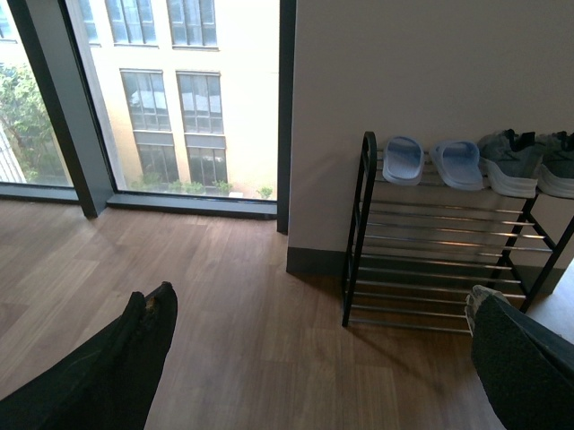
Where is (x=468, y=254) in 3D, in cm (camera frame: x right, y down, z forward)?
(51.7, 10.0, 101.4)

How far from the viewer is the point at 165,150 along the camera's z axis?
141.2 centimetres

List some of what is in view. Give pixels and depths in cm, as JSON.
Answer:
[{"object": "rack", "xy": [358, 243], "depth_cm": 82.5}]

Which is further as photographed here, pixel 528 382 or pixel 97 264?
pixel 97 264

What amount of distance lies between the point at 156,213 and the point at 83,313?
522 mm

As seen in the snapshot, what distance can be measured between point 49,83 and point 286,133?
80.5 centimetres

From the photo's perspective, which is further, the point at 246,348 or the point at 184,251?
the point at 184,251

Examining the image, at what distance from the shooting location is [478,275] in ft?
3.383

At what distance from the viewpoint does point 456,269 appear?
102.8 centimetres

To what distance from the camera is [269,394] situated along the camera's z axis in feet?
2.811

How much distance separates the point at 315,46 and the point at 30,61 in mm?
959

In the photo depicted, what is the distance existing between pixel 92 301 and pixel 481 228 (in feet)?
3.791

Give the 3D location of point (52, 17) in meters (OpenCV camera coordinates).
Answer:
(-0.731, -0.631, 1.106)

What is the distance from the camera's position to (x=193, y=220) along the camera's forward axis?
1.444 metres

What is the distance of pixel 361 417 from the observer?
803 mm

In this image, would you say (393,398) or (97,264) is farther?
(97,264)

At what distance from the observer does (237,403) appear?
2.754 ft

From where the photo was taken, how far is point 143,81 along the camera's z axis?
1.263m
